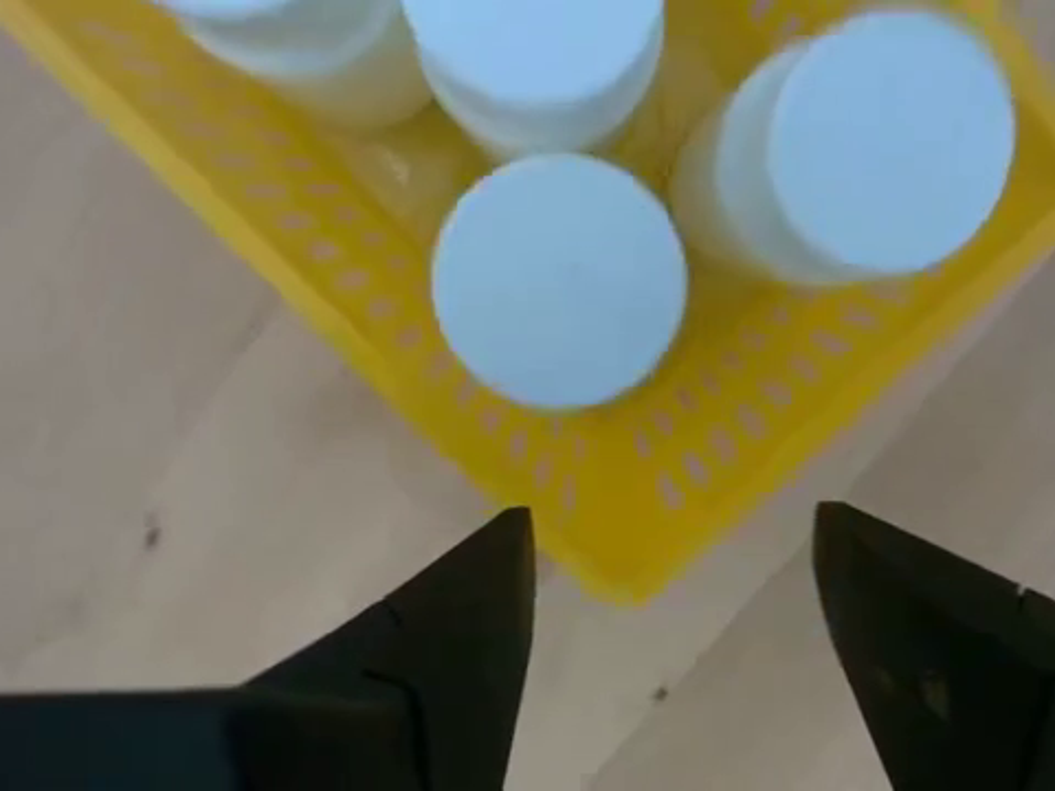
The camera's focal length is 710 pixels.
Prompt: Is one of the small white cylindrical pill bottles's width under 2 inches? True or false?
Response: True.

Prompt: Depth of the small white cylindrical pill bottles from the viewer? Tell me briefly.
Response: About 4.1 inches.

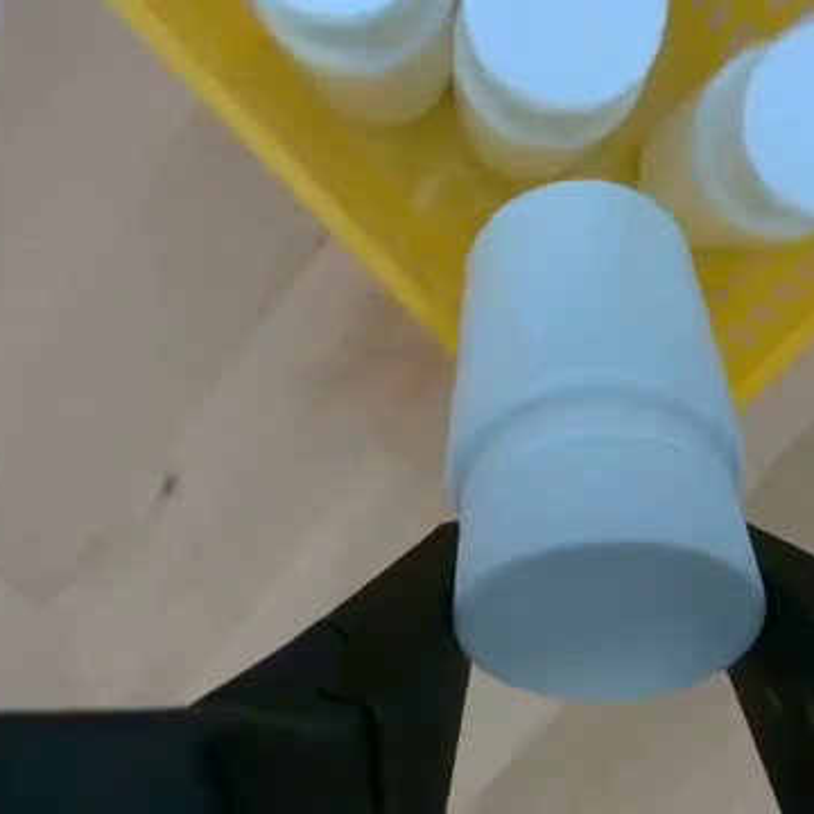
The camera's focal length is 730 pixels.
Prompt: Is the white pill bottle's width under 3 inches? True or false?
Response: True.

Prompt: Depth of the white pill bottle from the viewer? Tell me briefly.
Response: About 3.3 inches.

